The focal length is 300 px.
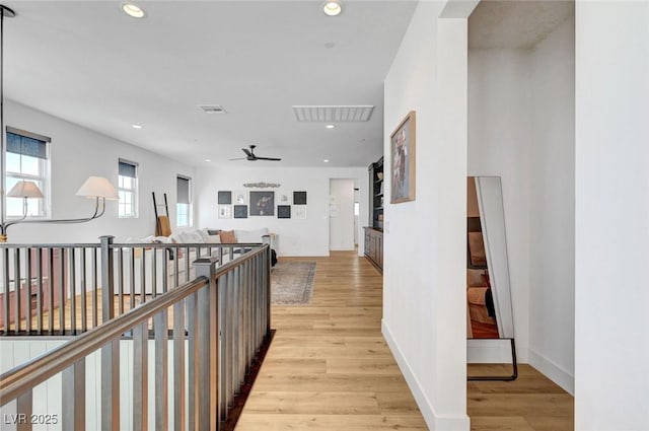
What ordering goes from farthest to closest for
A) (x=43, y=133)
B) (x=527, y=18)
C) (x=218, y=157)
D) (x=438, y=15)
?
(x=218, y=157) → (x=43, y=133) → (x=527, y=18) → (x=438, y=15)

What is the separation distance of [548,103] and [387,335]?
2332 millimetres

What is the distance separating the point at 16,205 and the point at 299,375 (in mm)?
4286

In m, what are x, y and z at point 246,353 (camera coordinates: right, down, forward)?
(-0.60, 1.07, 2.34)

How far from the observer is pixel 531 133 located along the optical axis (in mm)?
2428

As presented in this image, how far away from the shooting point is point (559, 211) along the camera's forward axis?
2.18 metres

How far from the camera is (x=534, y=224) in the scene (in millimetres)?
2398

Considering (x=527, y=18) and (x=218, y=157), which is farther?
(x=218, y=157)

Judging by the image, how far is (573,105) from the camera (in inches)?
81.0

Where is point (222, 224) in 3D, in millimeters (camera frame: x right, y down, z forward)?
(-3026, 271, 8969)

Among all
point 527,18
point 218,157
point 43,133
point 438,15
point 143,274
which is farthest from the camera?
point 218,157

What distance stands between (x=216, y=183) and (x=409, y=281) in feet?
25.8

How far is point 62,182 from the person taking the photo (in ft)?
14.6

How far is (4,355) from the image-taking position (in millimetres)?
3074

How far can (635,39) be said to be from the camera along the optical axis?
0.71m

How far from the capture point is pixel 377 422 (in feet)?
5.94

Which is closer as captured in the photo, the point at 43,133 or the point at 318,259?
the point at 43,133

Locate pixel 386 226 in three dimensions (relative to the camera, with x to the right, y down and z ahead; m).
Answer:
(0.63, 0.11, 3.06)

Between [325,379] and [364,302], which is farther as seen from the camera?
[364,302]

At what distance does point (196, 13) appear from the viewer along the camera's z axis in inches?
81.0

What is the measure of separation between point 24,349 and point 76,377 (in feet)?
11.4

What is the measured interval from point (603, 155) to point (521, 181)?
1874 mm

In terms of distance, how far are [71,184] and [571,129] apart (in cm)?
611
